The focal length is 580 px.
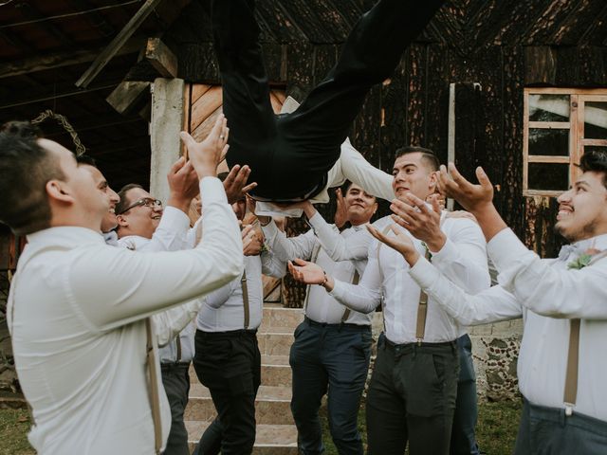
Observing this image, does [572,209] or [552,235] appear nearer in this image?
[572,209]

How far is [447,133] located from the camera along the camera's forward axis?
21.1 ft

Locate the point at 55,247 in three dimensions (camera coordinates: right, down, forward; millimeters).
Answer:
(-741, 61, 1726)

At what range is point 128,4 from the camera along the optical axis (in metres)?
6.32

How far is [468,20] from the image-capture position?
21.4ft

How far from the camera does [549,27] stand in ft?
21.2

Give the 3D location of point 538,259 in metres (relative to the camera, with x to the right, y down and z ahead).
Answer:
(0.87, 0.12, 2.14)

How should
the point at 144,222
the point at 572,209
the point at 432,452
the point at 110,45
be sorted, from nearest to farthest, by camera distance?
the point at 572,209, the point at 432,452, the point at 144,222, the point at 110,45

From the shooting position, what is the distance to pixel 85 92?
342 inches

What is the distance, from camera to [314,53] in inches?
255

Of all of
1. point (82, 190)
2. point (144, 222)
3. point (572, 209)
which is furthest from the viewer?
point (144, 222)

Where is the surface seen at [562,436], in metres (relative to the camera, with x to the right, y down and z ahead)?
(1.00, 0.80, 2.22)

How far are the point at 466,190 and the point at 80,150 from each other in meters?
5.87

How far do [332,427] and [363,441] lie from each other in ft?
3.89

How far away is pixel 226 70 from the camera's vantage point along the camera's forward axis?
3.02m

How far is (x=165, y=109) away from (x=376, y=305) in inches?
147

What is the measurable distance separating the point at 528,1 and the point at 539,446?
5.65 m

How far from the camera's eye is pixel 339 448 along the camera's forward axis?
4074 millimetres

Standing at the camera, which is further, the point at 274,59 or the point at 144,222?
the point at 274,59

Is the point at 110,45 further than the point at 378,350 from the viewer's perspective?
Yes

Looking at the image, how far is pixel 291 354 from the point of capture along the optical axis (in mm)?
4414

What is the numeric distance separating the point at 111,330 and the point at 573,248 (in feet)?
6.24

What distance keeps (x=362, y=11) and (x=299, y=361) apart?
13.7 ft
